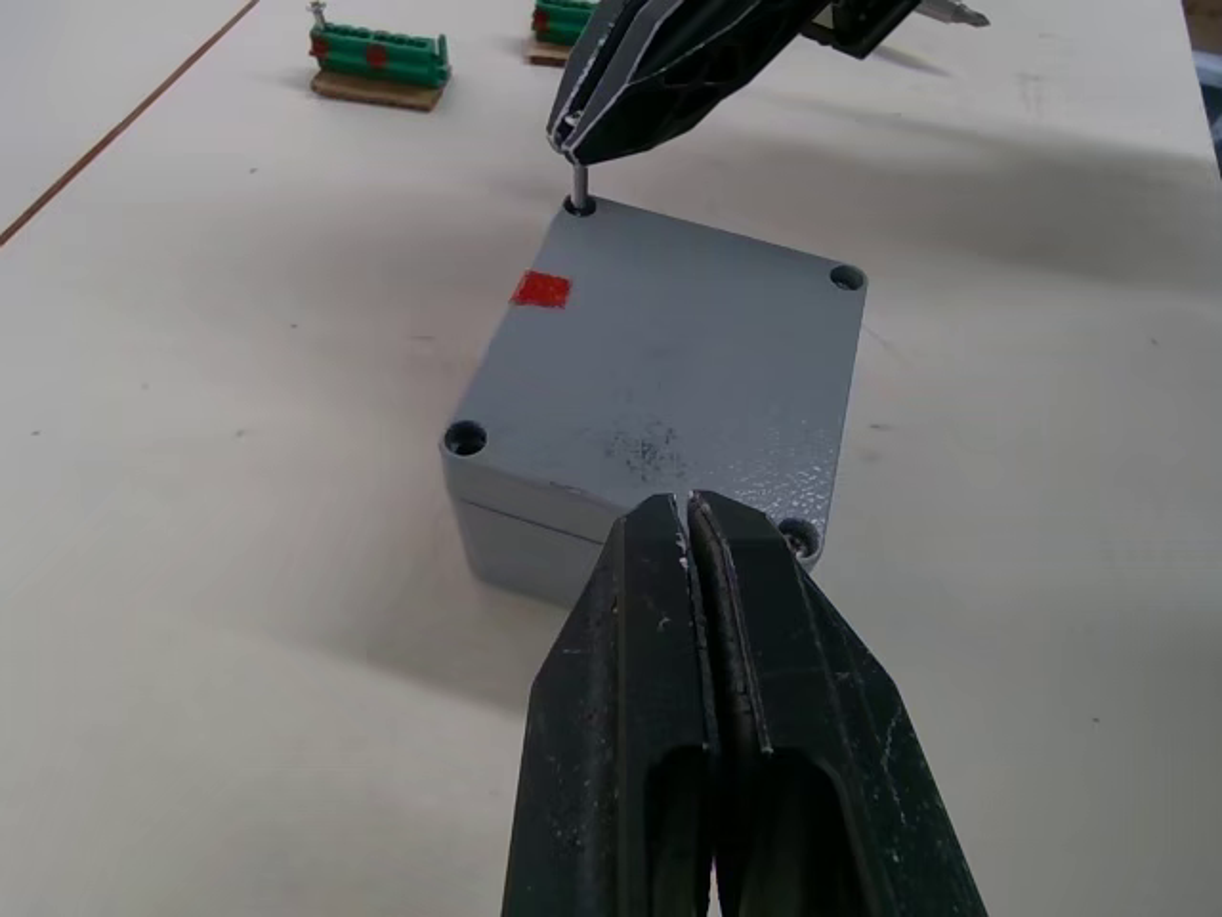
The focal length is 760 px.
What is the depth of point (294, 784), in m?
0.153
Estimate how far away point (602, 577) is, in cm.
7.7
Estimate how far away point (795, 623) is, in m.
0.067
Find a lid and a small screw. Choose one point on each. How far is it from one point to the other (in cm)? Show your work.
Lid: at (667, 373), depth ≈ 14.7 cm
Small screw: at (577, 186), depth ≈ 16.7 cm
Offset in the image plane ≈ 4.7 cm
Depth offset = 16.7 - 14.7 = 2.0 cm
Distance = sqrt(offset in the image plane^2 + depth offset^2) = sqrt(4.7^2 + 2.0^2) = 5.1 cm
